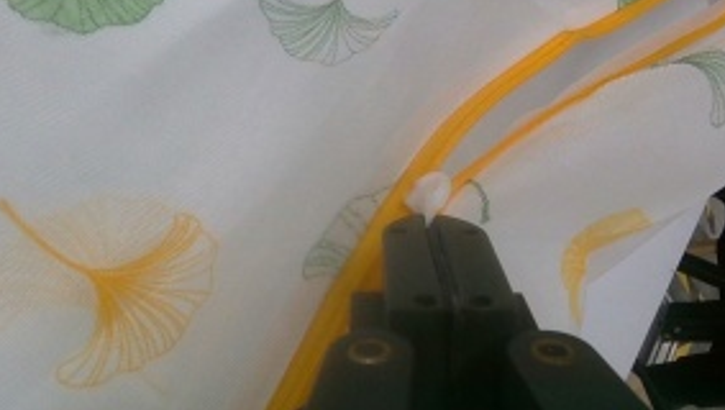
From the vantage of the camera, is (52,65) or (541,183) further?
(541,183)

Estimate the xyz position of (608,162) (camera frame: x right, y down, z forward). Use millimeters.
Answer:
(89, -15, 198)

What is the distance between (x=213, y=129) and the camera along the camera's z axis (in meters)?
0.181

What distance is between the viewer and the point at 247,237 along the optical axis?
0.179 metres

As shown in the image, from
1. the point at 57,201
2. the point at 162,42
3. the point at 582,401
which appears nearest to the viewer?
the point at 582,401

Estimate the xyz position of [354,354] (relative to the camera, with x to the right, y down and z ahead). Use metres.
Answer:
(-0.001, 0.020, 0.072)

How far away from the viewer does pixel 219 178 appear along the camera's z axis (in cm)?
17.9

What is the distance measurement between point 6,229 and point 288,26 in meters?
0.113

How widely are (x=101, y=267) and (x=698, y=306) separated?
1.635 metres

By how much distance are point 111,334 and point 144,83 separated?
7.5 cm

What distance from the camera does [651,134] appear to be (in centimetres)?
20.2

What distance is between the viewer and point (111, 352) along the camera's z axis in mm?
152

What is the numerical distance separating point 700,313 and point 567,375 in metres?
1.632

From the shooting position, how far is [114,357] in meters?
0.152

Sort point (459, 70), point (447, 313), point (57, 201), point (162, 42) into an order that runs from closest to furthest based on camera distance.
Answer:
point (447, 313) < point (57, 201) < point (162, 42) < point (459, 70)

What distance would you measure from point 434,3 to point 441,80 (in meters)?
0.036

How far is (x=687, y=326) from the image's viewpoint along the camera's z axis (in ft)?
4.664

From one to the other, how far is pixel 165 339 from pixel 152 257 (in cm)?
2.4

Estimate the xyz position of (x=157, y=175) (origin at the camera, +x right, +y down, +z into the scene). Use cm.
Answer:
(-6.1, -0.9, 16.9)

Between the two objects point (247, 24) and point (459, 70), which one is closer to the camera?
point (247, 24)

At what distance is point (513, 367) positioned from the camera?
0.225ft

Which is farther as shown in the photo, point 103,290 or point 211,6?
point 211,6

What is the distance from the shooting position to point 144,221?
164 mm
